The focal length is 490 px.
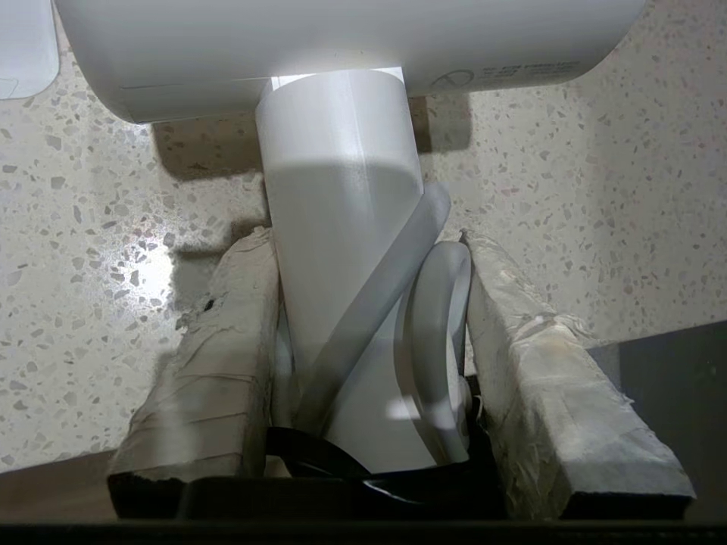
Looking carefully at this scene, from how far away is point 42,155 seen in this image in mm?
163

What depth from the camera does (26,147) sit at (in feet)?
0.532

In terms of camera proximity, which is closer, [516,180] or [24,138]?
[24,138]

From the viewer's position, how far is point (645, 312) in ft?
0.787

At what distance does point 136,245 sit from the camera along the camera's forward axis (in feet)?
0.565

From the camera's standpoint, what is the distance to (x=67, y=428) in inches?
6.46

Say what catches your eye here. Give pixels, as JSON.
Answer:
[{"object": "white hair dryer", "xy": [335, 52]}]

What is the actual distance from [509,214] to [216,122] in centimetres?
12.9

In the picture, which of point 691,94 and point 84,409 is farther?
point 691,94

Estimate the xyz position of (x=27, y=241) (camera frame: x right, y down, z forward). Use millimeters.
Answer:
(-118, -11, 162)

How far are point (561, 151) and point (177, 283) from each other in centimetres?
17.7

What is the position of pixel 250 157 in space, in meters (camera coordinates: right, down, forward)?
(-0.044, -0.044, 0.185)

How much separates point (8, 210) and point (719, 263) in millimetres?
317

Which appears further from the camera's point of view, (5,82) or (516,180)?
(516,180)

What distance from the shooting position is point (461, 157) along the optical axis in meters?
0.212

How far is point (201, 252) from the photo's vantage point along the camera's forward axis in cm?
17.9

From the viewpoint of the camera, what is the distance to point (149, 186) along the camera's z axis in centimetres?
17.4

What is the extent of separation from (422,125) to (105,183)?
0.127 metres
